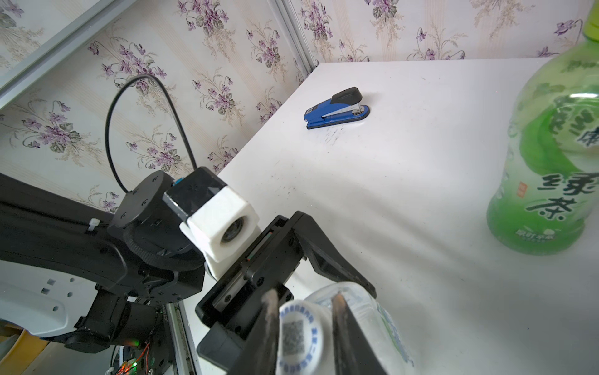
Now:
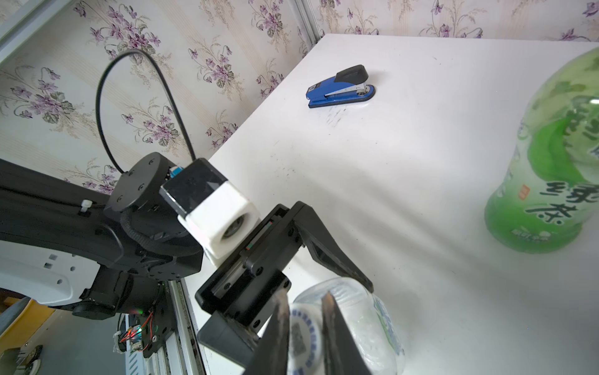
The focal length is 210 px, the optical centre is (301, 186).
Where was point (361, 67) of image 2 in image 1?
[355, 88]
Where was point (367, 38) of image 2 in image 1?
[359, 65]
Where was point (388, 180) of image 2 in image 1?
[388, 192]
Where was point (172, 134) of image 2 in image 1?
[175, 160]
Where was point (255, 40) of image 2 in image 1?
[255, 71]
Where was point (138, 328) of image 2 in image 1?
[133, 362]
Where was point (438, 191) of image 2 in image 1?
[438, 200]
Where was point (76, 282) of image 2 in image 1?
[72, 310]
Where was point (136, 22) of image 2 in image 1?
[144, 57]
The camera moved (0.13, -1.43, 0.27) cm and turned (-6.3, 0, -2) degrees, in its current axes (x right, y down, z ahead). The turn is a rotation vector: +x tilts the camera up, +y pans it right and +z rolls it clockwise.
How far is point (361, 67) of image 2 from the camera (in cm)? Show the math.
Same point in image 1: (355, 88)
Lens distortion: small, but non-square pixels can throw off triangulation
Estimated depth ≈ 41.2 cm
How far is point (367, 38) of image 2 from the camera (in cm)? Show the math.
Same point in image 1: (359, 65)
Lens distortion: small, but non-square pixels can throw off triangulation
Estimated depth ≈ 55.5 cm
